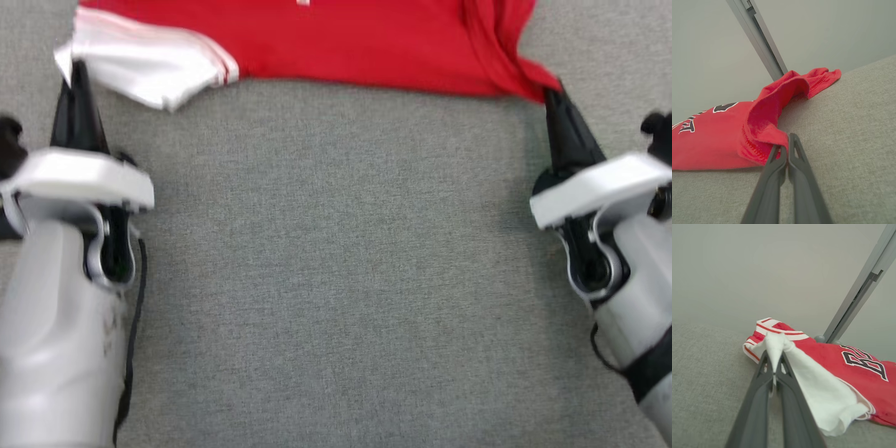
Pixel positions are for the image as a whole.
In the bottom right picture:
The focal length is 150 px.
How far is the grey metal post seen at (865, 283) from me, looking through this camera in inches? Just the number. 19.4
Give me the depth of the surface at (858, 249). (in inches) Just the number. 17.3
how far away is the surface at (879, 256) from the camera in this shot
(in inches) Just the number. 17.8
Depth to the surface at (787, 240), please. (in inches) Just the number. 16.7
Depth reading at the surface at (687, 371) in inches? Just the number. 6.0
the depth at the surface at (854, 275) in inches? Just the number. 18.9
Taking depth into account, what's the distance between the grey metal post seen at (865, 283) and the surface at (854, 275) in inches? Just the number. 1.8
